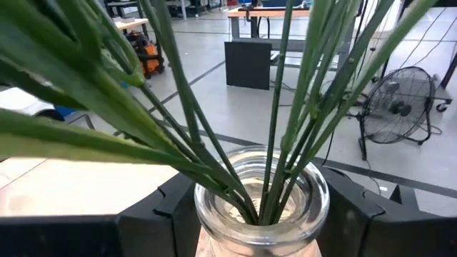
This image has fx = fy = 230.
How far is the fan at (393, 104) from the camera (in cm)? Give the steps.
Real size: about 48.0 cm
Endpoints: (386, 76), (402, 139)
Size in pixels = sqrt((402 - 386)^2 + (139 - 76)^2) = 65 px
Distance = focal length * real size / size in pixels = 230 * 48.0 / 65 = 169.8 cm
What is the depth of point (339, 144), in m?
1.81
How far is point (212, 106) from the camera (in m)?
2.46
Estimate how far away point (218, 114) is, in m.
2.31
